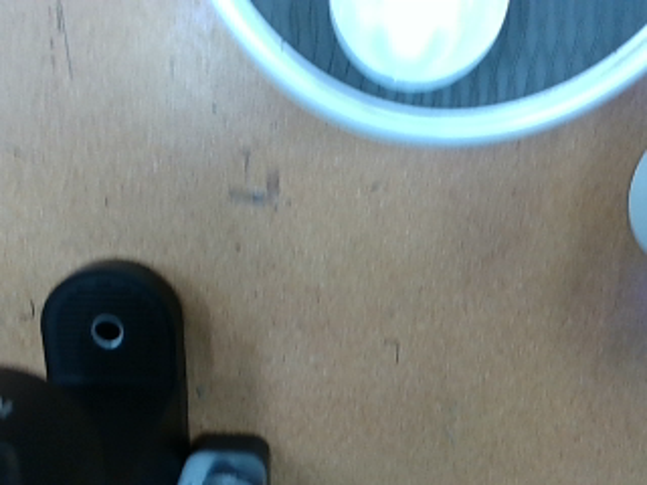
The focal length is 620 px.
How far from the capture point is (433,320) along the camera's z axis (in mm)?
569

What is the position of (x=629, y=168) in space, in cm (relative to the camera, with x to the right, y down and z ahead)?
(24.9, -6.1, 52.5)

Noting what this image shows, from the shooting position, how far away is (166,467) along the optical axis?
0.534 m

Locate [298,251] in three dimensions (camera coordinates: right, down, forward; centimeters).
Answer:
(-3.2, 0.9, 55.4)

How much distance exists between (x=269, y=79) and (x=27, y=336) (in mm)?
332

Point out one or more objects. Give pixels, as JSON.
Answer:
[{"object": "cup", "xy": [417, 29]}]

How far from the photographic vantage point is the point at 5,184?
543 mm

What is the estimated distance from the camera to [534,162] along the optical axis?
526 mm

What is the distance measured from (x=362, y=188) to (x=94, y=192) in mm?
235

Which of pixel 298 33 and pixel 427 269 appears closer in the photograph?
pixel 298 33

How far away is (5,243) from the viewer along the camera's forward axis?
22.00 inches

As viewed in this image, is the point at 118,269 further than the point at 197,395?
No

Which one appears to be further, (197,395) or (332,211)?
(197,395)

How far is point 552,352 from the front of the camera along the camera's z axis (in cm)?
57.5

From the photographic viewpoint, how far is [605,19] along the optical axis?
1.069 ft

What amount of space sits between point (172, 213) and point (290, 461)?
27.2 cm

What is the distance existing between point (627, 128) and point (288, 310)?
331 mm

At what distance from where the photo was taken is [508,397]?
1.933 ft
